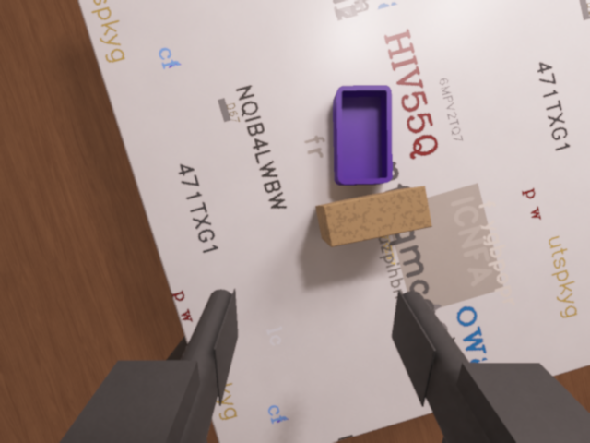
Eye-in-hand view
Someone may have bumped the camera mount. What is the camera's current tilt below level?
~86°.
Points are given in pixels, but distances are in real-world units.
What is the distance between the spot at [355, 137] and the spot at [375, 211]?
~8.3 cm.
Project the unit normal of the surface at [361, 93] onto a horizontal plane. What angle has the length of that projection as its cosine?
~5°.
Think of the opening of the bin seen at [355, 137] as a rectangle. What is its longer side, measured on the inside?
~7.2 cm.
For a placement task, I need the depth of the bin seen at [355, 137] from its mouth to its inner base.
~1.6 cm.
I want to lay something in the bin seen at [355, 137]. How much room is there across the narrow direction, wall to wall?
~3.7 cm.
